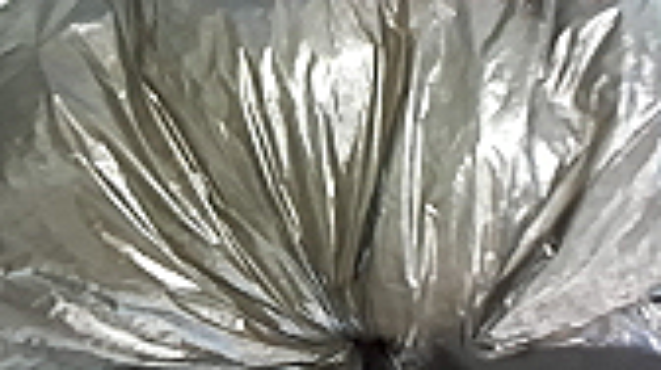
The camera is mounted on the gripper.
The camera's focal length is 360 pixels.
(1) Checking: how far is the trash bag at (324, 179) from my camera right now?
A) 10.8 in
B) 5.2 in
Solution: B
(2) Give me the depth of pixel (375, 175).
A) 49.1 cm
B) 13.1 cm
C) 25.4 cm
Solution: B
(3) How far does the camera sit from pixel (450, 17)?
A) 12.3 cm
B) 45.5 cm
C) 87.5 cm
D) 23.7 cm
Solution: A
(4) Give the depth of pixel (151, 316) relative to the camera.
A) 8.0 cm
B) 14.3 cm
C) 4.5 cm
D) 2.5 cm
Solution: B
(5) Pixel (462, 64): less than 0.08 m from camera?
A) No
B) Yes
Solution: A
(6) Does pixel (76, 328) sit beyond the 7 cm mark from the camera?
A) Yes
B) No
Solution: A
